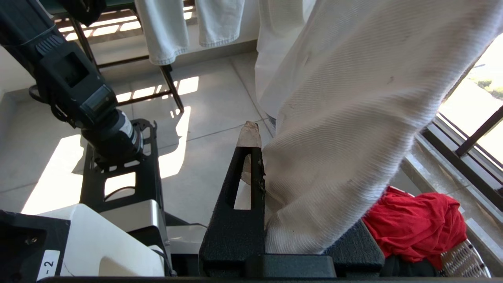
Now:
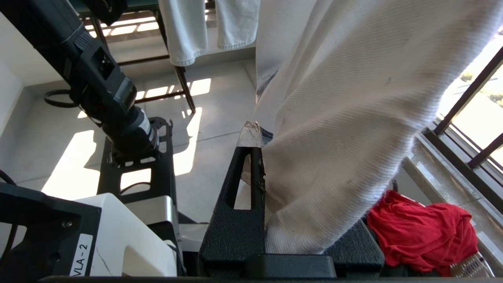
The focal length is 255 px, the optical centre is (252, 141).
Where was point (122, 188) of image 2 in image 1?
[106, 193]
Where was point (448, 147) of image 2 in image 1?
[435, 136]
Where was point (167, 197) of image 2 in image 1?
[152, 201]
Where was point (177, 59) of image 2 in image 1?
[156, 58]
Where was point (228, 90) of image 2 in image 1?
[217, 87]
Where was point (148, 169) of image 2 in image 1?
[133, 173]
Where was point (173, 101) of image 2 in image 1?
[161, 101]
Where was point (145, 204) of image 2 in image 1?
[130, 209]
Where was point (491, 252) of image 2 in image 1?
[479, 238]
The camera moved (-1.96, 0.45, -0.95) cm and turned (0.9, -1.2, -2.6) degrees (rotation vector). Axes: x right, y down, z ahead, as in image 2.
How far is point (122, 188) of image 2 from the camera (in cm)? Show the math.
Same point in image 1: (106, 193)
Lens distortion: small
Corrected for the turn = (106, 193) rotated by (-0.9, 1.2, 2.6) degrees = (110, 190)
Disparity in x = 110 - 122 = -12 px
Pixels from centre = 110 - 252 = -142 px
Depth = (focal length * move right - pixels from centre * move ahead) / disparity = (255 * (-1.96) - (-142) * (-0.95)) / (-12) = (-499.8 - 134.9) / (-12) = -634.7 / (-12) = 52.9 cm
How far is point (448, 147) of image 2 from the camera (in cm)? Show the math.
Same point in image 1: (435, 136)
Lens distortion: small
Corrected for the turn = (435, 136) rotated by (-0.9, 1.2, 2.6) degrees = (443, 149)
Disparity in x = 443 - 448 = -5 px, too small to triangulate
Estimated depth ~ 76.0 cm
